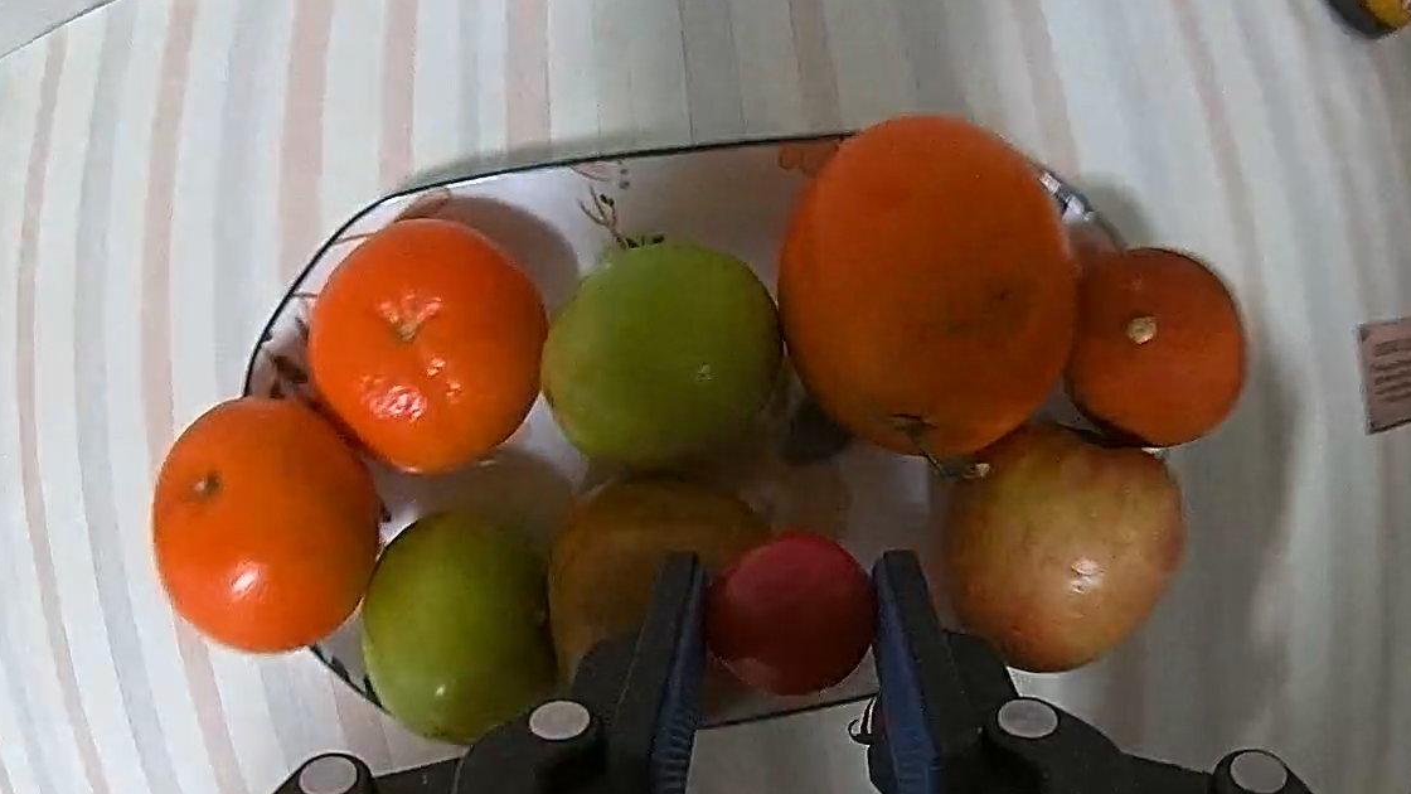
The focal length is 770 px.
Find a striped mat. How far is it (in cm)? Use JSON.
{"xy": [150, 222], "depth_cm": 20.4}
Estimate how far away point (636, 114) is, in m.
0.233
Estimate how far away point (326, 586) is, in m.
0.151
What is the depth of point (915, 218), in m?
0.161
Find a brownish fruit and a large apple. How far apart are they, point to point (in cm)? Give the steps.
Brownish fruit: pixel (641, 543), depth ≈ 15.9 cm
Large apple: pixel (1063, 550), depth ≈ 16.5 cm
Offset in the image plane ≈ 9.4 cm
Depth offset = 16.5 − 15.9 = 0.6 cm
Distance = √(offset in the image plane² + depth offset²) = √(9.4² + 0.6²) = 9.4 cm
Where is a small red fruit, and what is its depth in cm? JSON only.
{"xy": [789, 609], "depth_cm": 10.9}
